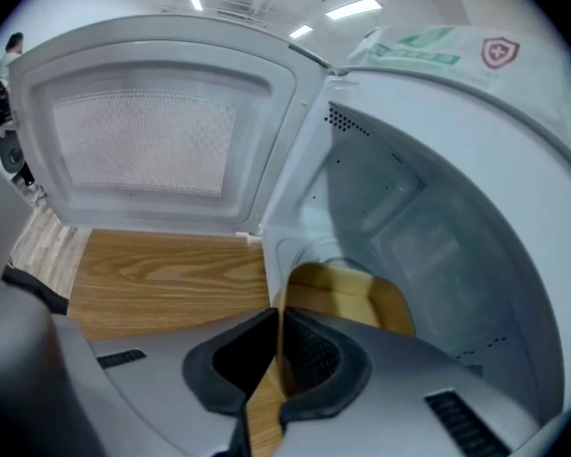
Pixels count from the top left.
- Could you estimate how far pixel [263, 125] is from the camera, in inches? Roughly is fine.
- 5 in
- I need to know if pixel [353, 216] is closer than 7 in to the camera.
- no
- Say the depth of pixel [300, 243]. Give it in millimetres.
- 228 mm
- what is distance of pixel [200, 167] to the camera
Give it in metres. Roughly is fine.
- 0.14 m
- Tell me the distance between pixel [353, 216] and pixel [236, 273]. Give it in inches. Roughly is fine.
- 9 in
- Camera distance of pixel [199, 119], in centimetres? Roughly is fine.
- 10 cm
